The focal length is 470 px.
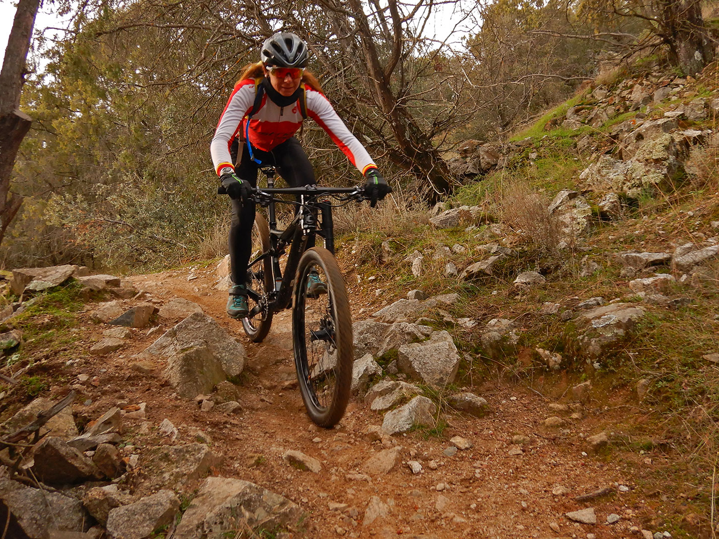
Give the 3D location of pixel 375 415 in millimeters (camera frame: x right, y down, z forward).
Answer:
(107, 967, 3097)

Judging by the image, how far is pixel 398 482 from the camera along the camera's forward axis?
7.99 feet

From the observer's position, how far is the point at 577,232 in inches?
187

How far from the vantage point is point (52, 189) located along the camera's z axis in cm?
1382

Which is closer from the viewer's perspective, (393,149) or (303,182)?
(303,182)

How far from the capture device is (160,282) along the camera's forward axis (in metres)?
7.22

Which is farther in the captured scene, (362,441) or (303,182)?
(303,182)

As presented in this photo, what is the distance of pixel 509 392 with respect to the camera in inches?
127

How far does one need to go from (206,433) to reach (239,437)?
192mm

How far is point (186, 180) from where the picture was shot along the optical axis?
10529mm

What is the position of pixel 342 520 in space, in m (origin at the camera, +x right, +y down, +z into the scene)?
(-0.08, 1.13, 2.11)

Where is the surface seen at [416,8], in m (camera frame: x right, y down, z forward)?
(0.75, -3.43, 6.17)

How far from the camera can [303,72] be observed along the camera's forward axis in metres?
3.61

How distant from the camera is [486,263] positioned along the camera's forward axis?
4.51 meters

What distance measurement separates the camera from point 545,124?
29.6 feet

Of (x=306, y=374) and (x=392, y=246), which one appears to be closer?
(x=306, y=374)

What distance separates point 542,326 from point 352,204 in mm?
4328

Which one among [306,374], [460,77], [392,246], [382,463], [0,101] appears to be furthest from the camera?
[460,77]

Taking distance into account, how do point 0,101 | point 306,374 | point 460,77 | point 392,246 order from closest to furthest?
point 0,101, point 306,374, point 392,246, point 460,77

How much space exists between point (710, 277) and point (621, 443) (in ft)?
4.76

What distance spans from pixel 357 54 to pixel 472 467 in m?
6.06

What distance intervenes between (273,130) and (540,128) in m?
6.99

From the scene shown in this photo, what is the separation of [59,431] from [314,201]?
78.6 inches
